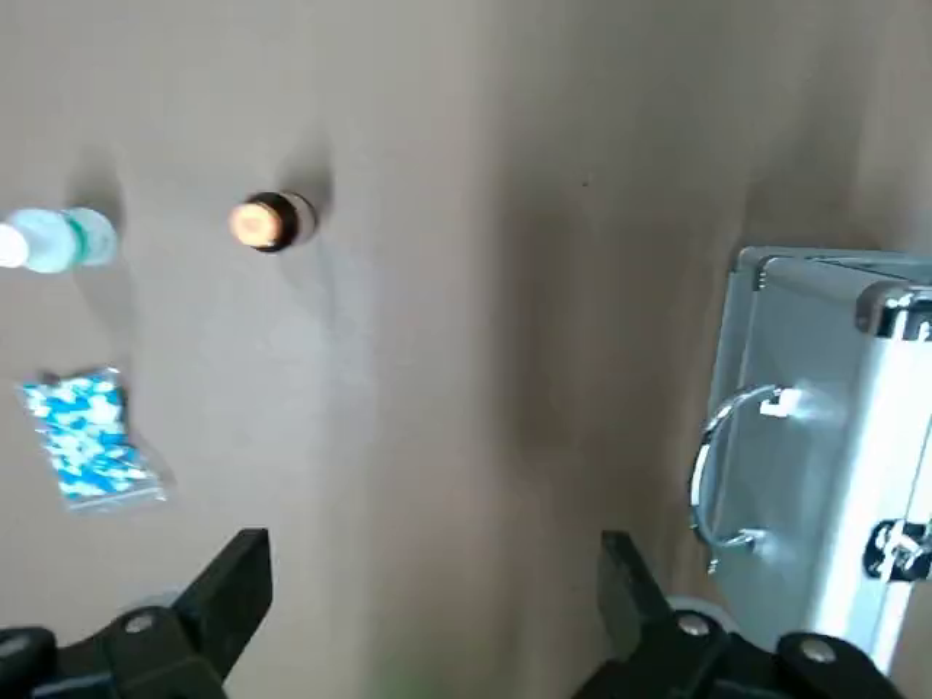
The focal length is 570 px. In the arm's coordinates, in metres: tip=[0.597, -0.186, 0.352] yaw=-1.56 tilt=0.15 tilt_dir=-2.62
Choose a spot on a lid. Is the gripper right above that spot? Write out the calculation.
Lid: pixel (830, 439)
Where the gripper would land: (436, 311)
Offset right in the picture ≈ 0.206 m
Offset up in the picture ≈ -0.029 m
Picture right, in the arm's axes = (cos(yaw), sin(yaw)) = (cos(-1.56), sin(-1.56)) = (0.011, -1.000)
Picture up, in the arm's axes = (-sin(yaw), cos(yaw)) = (1.000, 0.011)
Move = offset right × picture right + offset up × picture up = 0.206 × (0.011, -1.000) + (-0.029) × (1.000, 0.011) = (-0.027, -0.206) m
Target = tip + move = (0.597, -0.186) + (-0.027, -0.206) = (0.570, -0.392) m
Length of the move = √((-0.027)² + (-0.206)²) = 0.208 m
Lined up (within 0.02 m)? 0.208 ≥ 0.02, so no
